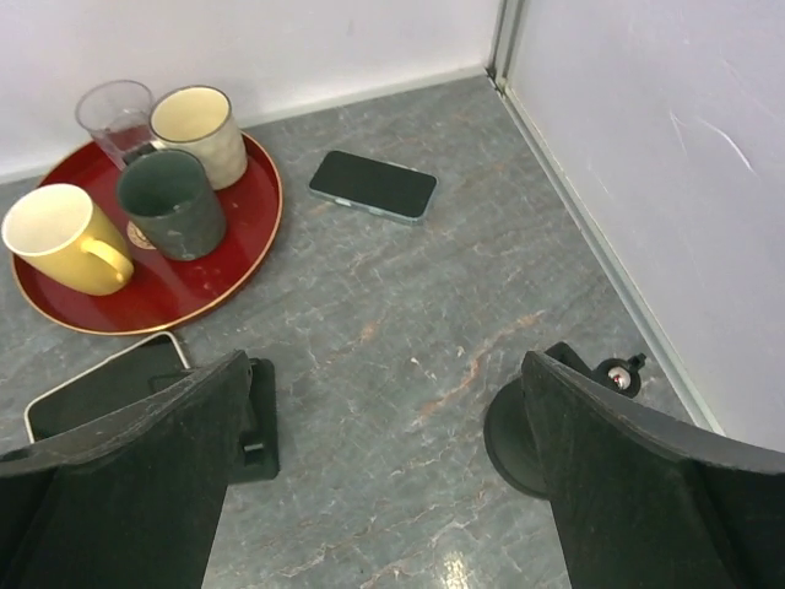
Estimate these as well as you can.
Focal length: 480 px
Left or right of the claw is the yellow cup located at column 55, row 227? Format: JSON
Answer:
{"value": "left"}
How far forward is the yellow cup located at column 55, row 227, measured from the fingertips along where the gripper points? Measure in inches. Format: JSON
Answer:
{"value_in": 10.5}
Fingertips to the phone located at column 383, row 189, what's the distance? Measure in inches. Format: JSON
Answer:
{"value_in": 17.7}
